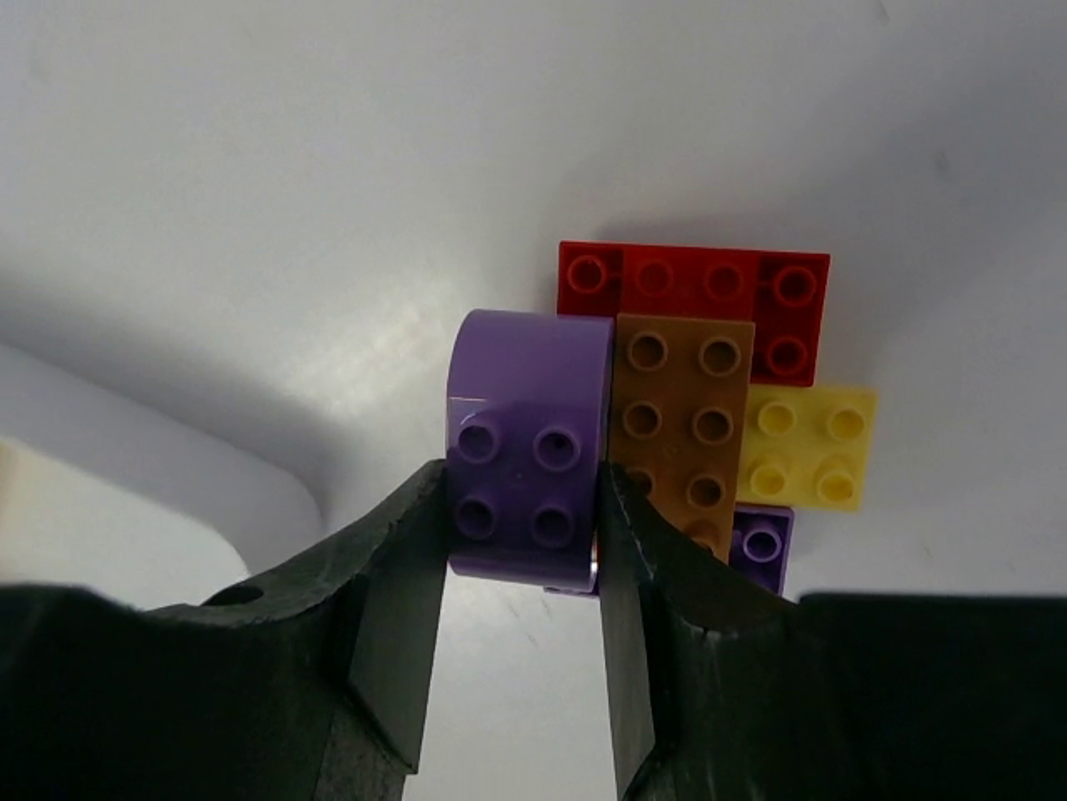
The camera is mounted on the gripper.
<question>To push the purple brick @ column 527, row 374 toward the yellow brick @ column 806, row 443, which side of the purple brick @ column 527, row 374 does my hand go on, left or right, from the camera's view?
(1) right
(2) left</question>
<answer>(2) left</answer>
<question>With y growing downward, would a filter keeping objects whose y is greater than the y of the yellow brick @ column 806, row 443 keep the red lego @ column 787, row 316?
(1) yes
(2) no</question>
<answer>(2) no</answer>
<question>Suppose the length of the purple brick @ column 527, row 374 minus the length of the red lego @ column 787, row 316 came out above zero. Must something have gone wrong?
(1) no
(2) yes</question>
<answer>(1) no</answer>
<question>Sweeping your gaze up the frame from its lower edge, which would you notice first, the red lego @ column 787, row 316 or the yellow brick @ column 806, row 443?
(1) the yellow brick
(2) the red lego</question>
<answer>(1) the yellow brick</answer>
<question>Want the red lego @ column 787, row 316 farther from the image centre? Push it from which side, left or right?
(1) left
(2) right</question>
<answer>(1) left</answer>
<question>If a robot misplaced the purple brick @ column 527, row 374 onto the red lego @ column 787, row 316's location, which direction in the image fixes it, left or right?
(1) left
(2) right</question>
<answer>(1) left</answer>
